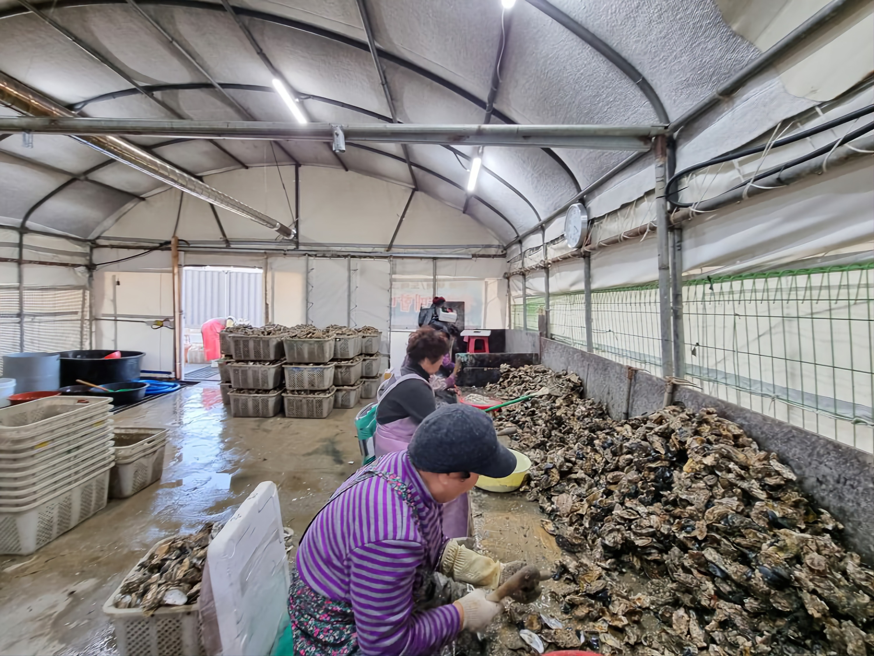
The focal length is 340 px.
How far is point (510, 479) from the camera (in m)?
1.784
